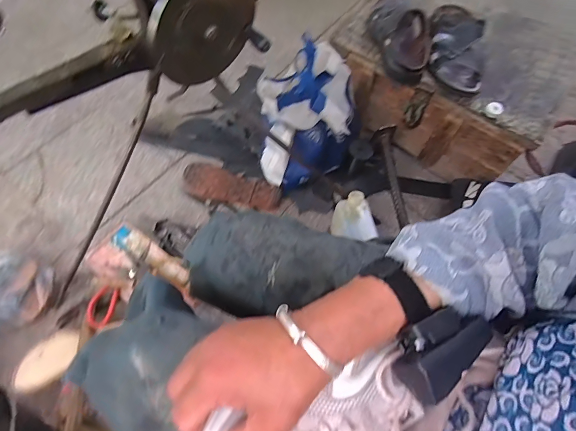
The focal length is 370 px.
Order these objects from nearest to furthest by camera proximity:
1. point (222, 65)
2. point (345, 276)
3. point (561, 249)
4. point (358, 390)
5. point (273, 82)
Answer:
point (561, 249), point (358, 390), point (345, 276), point (222, 65), point (273, 82)

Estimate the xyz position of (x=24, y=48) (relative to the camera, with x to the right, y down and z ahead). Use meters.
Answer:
(-0.779, -0.495, 1.063)

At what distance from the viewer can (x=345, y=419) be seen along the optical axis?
26.9cm

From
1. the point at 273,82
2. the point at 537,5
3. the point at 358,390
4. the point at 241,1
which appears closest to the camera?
the point at 358,390

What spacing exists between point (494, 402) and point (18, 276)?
0.800 meters

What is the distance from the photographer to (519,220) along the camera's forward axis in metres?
0.274

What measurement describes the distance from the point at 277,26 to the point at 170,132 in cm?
43.0

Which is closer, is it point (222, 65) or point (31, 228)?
point (222, 65)

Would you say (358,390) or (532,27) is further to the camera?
(532,27)

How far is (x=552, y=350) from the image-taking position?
24.1cm

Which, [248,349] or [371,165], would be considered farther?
[371,165]

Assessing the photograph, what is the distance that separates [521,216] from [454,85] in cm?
53.1

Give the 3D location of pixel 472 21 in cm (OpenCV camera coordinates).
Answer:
(35.3, -37.2, 71.0)

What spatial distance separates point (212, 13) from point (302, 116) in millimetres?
269

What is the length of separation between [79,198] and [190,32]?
57.1 cm

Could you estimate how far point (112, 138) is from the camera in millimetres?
921

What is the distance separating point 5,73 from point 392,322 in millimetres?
1290

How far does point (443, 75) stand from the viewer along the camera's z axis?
2.407ft

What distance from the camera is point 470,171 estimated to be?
32.76 inches

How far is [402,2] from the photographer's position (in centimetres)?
77.9

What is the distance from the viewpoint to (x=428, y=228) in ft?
0.969

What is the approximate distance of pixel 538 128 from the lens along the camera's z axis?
70.1 centimetres

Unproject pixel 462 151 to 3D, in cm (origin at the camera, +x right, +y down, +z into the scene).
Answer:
(37.2, -13.7, 79.6)
